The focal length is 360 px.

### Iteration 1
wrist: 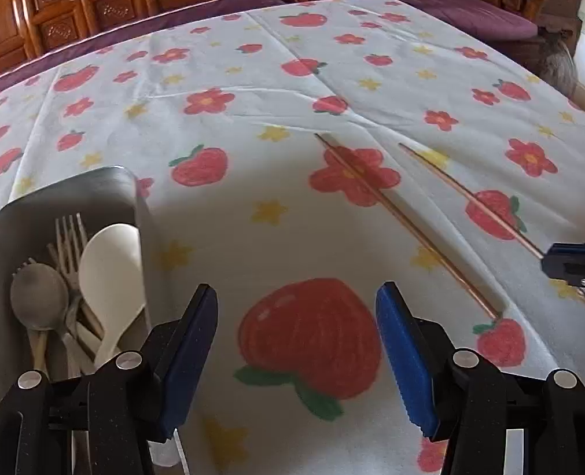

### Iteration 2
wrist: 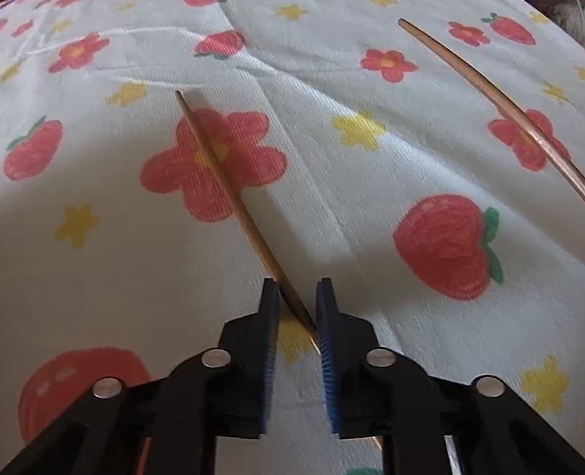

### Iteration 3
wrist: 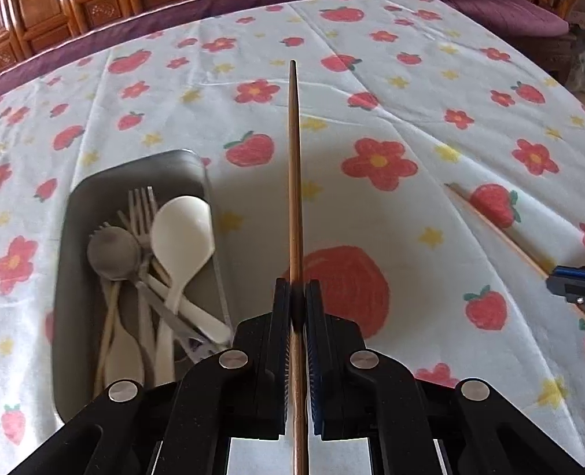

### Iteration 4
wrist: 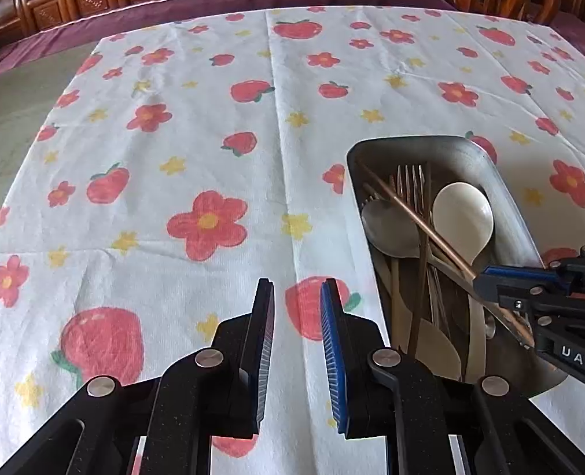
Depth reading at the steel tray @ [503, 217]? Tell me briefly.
23.9 cm or so.
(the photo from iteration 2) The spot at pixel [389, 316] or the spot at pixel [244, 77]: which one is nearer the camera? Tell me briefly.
The spot at pixel [389, 316] is nearer the lens.
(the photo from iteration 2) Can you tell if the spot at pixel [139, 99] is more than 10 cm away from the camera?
Yes.
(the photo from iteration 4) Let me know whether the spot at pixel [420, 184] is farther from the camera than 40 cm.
No.
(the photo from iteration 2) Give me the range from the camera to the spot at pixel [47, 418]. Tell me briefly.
It's 10.7 cm away.
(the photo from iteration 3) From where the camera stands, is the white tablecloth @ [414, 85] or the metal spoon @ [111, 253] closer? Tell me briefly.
Closer: the metal spoon
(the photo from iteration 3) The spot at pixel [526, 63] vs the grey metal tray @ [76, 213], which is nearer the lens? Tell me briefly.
The grey metal tray @ [76, 213] is closer.
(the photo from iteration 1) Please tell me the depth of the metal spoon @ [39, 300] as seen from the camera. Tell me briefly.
Estimated at 18.0 cm.
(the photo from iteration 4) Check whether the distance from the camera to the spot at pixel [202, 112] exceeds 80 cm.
No.
